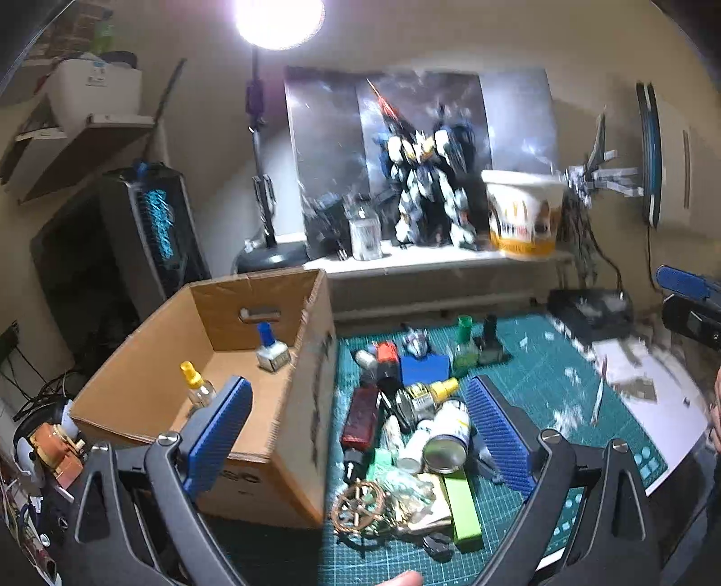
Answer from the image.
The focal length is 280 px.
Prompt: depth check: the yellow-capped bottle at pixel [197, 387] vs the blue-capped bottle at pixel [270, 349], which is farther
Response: The blue-capped bottle

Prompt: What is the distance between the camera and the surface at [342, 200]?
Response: Approx. 44.7 centimeters

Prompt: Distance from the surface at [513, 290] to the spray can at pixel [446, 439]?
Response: Approx. 46.1 centimeters

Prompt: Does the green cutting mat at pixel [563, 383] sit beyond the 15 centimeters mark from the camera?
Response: Yes

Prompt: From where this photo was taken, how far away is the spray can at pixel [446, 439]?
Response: Approx. 22.7 centimeters

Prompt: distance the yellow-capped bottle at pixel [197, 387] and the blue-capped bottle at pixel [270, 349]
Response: Approx. 14.1 centimeters

